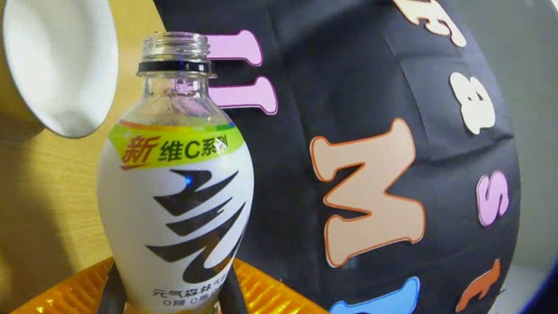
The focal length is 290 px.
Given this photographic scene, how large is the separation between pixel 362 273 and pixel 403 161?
375 mm

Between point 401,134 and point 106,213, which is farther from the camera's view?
point 401,134

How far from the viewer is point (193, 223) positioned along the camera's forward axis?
84 millimetres

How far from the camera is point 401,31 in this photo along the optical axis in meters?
0.872

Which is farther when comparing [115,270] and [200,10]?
[200,10]

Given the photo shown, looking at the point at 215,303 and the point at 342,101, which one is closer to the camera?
the point at 215,303

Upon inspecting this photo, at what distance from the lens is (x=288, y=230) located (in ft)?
2.354

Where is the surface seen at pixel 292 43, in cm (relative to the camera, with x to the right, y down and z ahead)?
(6.3, -38.3, 79.6)

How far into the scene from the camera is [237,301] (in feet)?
0.340

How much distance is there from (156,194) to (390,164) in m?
0.808

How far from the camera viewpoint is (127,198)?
7.7 cm

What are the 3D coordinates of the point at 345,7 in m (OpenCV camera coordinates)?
(0.290, -0.576, 0.854)

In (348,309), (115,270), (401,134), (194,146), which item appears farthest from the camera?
(401,134)

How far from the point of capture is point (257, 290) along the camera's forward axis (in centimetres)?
11.5

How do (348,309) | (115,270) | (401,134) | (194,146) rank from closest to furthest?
(194,146) < (115,270) < (348,309) < (401,134)

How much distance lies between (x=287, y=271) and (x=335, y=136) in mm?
426

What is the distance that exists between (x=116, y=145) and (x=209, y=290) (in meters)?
0.079

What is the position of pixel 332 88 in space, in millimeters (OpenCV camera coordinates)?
(167, -219, 792)

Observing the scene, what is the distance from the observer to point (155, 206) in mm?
78

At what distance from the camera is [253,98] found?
75.1 centimetres

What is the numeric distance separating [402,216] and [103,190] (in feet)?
2.712

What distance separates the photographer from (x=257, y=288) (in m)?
0.117

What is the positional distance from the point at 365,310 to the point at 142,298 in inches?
30.38
